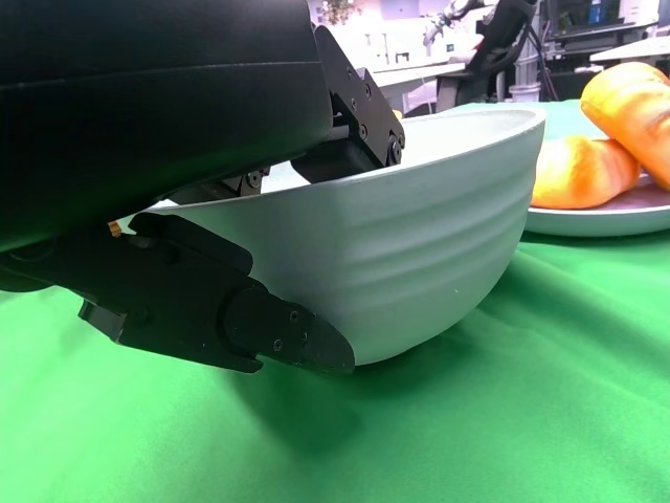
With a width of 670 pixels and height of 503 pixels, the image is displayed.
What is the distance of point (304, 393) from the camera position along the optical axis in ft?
0.64

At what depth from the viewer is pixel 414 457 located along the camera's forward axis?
0.16 m

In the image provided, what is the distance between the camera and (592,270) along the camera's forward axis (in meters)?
0.25

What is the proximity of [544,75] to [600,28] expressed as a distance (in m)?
0.86

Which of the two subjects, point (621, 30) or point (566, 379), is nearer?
point (566, 379)

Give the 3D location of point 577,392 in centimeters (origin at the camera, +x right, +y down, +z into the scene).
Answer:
(9.8, 5.9, 17.0)

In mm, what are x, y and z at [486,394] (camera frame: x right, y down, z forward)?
(62, 62, 177)

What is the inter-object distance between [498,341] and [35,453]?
0.23m

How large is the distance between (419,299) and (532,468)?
0.236ft

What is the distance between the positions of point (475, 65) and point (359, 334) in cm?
201.0

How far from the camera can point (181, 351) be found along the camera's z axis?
100 millimetres

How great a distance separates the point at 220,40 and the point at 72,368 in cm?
24.1

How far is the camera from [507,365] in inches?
7.49

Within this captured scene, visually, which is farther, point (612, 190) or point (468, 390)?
point (612, 190)

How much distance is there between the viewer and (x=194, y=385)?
216 mm

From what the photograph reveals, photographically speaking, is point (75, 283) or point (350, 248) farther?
point (350, 248)

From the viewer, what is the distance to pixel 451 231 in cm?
14.7

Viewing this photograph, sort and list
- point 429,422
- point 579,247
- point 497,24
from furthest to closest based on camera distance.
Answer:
1. point 497,24
2. point 579,247
3. point 429,422

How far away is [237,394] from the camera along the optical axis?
204mm

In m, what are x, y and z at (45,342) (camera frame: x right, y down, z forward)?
(-0.201, 0.061, 0.273)

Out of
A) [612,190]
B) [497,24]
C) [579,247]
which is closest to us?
[579,247]

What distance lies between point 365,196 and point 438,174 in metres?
0.03

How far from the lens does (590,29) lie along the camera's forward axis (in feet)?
9.99
